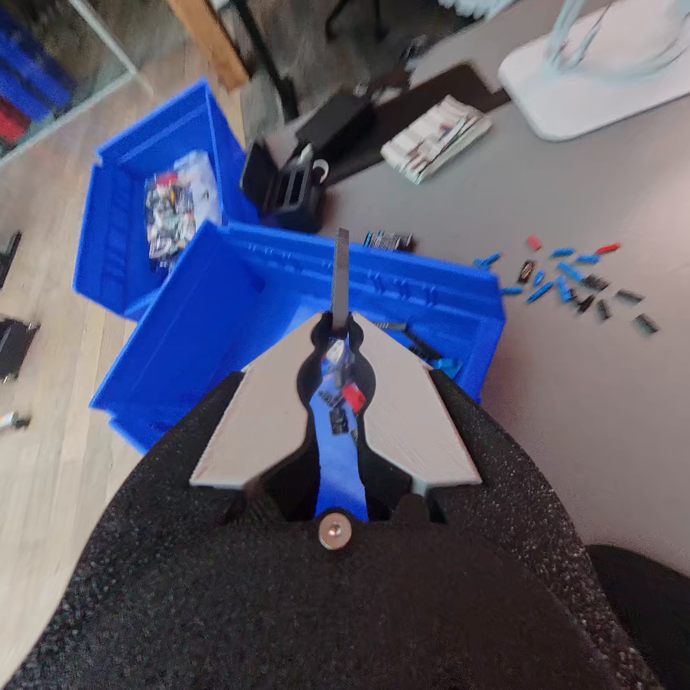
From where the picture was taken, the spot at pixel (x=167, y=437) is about 72 mm away.
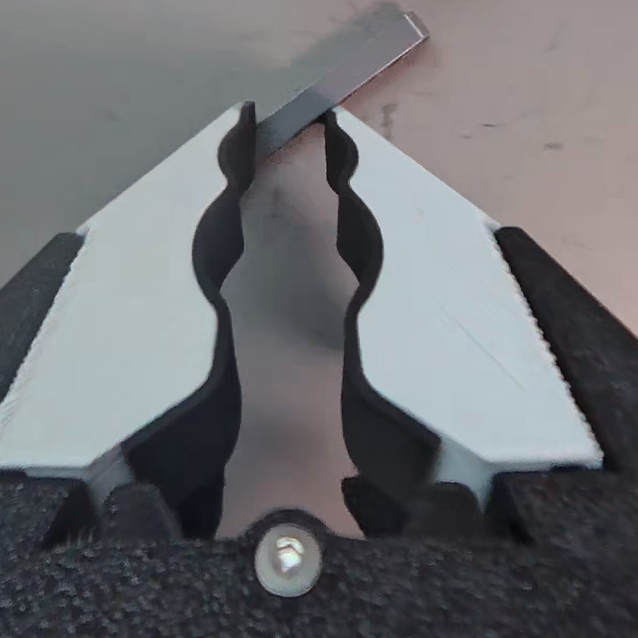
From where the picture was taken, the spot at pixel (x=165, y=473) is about 74 mm away.
